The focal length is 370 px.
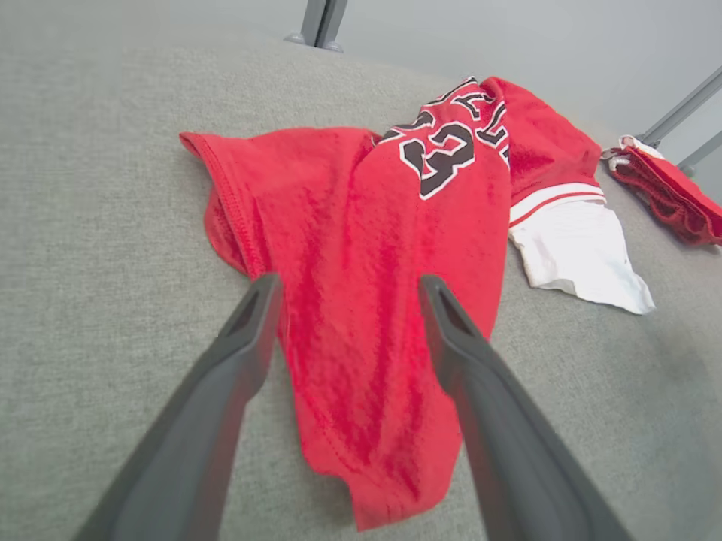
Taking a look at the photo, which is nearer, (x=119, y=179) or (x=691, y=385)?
(x=119, y=179)

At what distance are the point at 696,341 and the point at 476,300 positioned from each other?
25.5 centimetres

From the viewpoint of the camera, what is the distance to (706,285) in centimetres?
37.6

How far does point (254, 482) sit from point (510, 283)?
0.639ft

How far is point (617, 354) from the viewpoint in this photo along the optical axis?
0.867 ft

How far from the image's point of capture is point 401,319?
0.588 feet

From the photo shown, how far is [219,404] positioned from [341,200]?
5.84 inches

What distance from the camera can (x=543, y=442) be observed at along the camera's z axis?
0.06 metres

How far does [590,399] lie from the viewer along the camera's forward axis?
0.23 m

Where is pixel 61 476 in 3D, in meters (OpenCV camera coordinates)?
(-0.106, 0.073, 0.128)

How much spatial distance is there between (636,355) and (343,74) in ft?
1.12

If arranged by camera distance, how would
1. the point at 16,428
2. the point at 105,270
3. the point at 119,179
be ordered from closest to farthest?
1. the point at 16,428
2. the point at 105,270
3. the point at 119,179

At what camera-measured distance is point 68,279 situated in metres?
0.16

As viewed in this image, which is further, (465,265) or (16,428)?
(465,265)

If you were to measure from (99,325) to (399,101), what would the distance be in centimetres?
30.1

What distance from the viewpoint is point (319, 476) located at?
158 millimetres

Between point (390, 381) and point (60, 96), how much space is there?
0.25 meters

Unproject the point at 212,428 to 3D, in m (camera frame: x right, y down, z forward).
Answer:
(-0.026, 0.027, 0.064)

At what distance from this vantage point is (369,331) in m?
0.18

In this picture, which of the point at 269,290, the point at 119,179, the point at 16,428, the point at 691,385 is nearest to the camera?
the point at 269,290

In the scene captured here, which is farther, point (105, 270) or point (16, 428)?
point (105, 270)

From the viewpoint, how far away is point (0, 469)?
0.400 feet

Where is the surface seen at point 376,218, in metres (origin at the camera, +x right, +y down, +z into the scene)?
(0.009, -0.029, 0.204)
